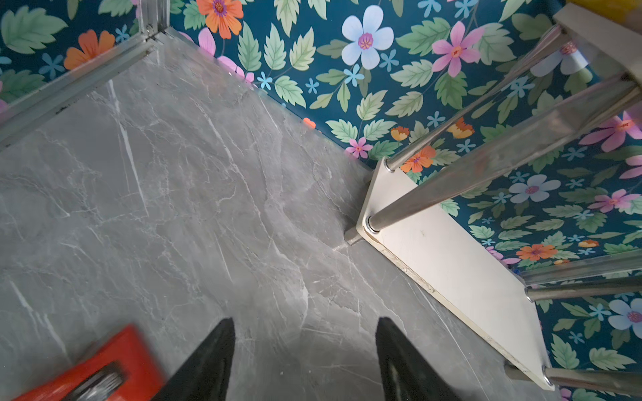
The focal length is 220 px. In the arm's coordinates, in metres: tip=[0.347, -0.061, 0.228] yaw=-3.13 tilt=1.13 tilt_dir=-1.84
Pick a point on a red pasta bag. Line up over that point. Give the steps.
Red pasta bag: at (119, 375)
Going straight down, the gripper lands at: (214, 347)
Gap right in the picture ≈ -0.080 m
Gap up in the picture ≈ -0.022 m
Picture right, in the arm's axes = (cos(yaw), sin(yaw)) = (cos(-3.13), sin(-3.13)) = (-1.000, -0.012)
Picture up, in the arm's axes = (-sin(yaw), cos(yaw)) = (0.012, -1.000)
Move = gap right × picture right + gap up × picture up = -0.080 × (-1.000, -0.012) + (-0.022) × (0.012, -1.000) = (0.080, 0.023) m
Target = tip + move = (0.347, -0.061) + (0.080, 0.023) = (0.427, -0.038) m
Distance to move = √(0.080² + 0.023²) = 0.083 m
Lined up before moving (within 0.02 m)? 0.083 ≥ 0.02, so no
